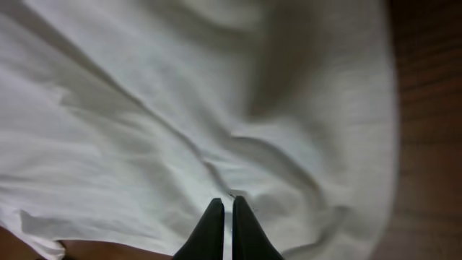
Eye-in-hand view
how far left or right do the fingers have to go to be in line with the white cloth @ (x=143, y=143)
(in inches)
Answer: left 2.4 in
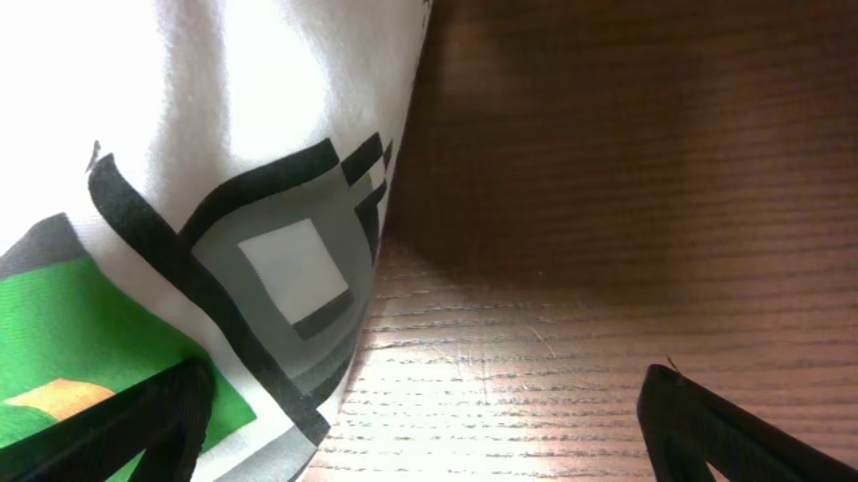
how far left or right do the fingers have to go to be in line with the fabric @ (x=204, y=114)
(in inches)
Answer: left 1.5 in
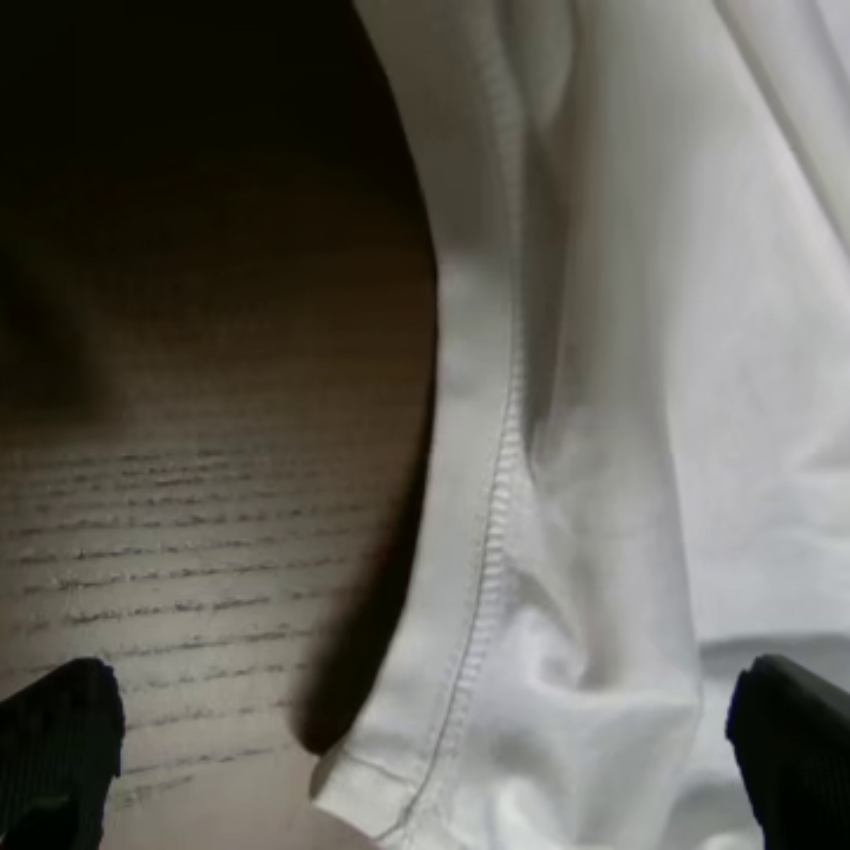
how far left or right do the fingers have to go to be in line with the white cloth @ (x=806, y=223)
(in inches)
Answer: right 3.3 in
